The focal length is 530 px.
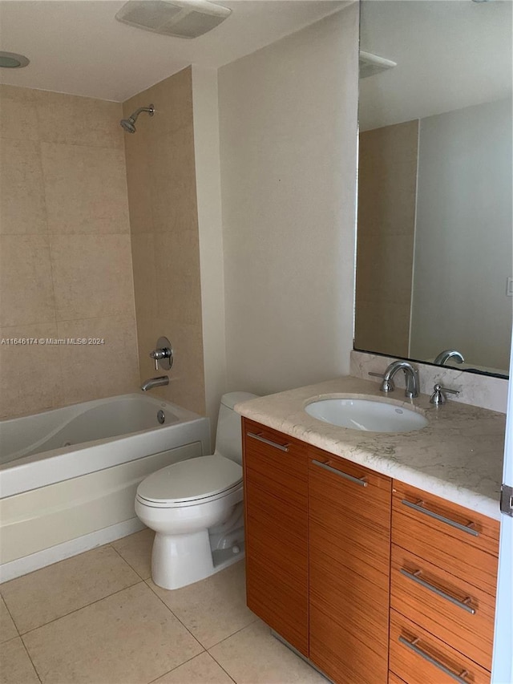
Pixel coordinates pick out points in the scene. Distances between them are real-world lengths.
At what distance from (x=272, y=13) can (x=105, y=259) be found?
1.82 m

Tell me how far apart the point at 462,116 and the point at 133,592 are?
223 cm

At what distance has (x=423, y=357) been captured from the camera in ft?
6.30

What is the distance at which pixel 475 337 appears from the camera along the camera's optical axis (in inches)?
68.5

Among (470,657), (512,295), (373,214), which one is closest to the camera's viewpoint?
(470,657)

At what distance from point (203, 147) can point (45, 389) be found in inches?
67.5

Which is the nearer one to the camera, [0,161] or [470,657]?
[470,657]

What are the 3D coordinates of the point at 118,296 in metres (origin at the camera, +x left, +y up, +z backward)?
(0.90, 0.30, -3.42)

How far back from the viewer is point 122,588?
2277mm

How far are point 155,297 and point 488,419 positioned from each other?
2.18 metres

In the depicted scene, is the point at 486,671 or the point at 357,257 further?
the point at 357,257

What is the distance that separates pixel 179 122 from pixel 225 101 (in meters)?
0.27

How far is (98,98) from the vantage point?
3195mm

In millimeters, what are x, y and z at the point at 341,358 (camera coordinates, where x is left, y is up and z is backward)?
(-362, -71, -2240)

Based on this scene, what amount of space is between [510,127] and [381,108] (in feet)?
1.78

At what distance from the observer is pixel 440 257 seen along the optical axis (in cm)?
185

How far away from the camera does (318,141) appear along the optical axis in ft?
7.25

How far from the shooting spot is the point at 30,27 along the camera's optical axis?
2.14 m

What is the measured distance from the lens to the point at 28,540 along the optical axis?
2.39m

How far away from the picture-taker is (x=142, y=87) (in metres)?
3.00

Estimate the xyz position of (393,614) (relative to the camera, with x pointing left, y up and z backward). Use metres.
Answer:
(-0.36, -0.72, -1.39)

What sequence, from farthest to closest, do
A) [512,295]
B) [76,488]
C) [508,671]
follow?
[76,488]
[512,295]
[508,671]

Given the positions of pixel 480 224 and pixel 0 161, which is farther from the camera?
pixel 0 161
